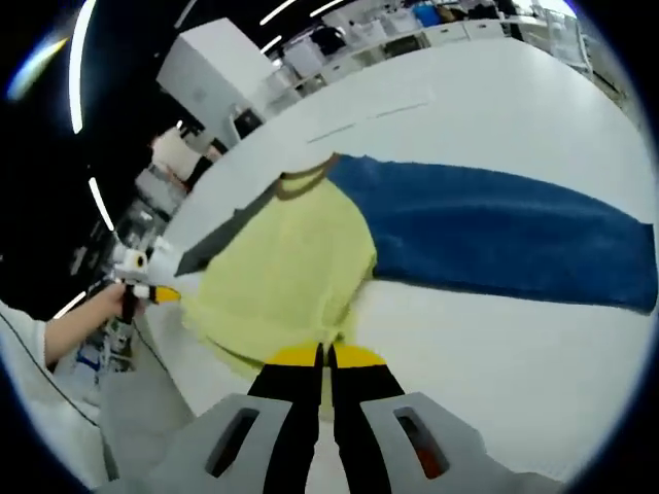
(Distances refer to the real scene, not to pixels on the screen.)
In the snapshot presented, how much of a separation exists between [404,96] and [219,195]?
25.83 inches

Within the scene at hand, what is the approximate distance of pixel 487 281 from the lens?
120 millimetres

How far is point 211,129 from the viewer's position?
2.761 meters

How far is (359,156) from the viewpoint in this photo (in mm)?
301

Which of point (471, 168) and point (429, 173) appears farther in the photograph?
point (429, 173)

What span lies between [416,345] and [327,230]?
15.6cm

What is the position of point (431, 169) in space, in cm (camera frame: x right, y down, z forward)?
(11.4, -8.4, 20.4)

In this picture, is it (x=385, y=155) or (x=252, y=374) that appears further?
(x=385, y=155)

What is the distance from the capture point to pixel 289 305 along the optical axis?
0.710 feet

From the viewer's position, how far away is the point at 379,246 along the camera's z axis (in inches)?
7.51

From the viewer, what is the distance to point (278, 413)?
0.050 metres

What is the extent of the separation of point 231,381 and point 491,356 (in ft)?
0.854

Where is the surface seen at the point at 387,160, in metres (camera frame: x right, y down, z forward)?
(0.081, -0.113, 0.259)

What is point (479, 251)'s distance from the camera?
13.4 centimetres

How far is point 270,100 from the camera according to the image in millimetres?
2448

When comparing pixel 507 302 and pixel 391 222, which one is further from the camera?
pixel 391 222

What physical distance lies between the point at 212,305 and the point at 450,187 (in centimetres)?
35.7

